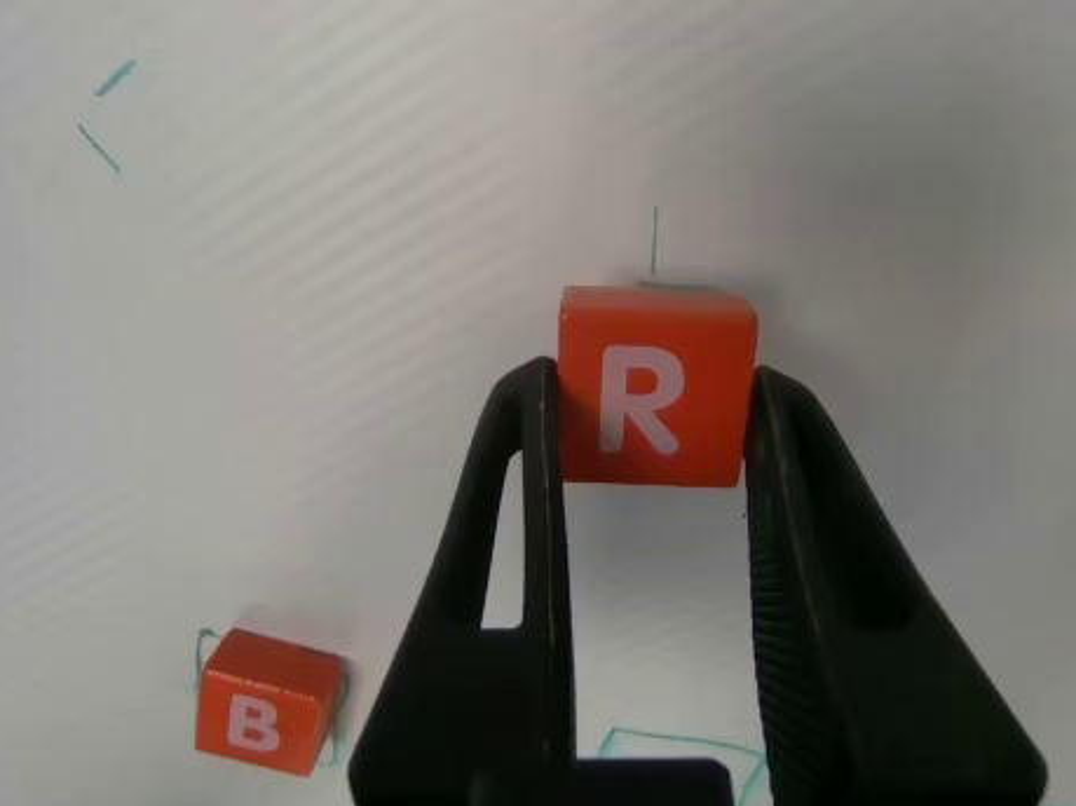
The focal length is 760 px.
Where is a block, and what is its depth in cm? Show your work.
Position in the image: (655, 340)
Edge pixels: (561, 381), (748, 390)
Size in pixels = √((748 − 561)² + (390 − 381)²) = 187 px
Physical size ≈ 2.9 cm
Depth = focal length × physical size / size in pixels = 760 × 2.9 / 187 = 11.8 cm
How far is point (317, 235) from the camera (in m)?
0.147
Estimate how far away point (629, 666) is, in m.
0.189
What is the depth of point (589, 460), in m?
0.122
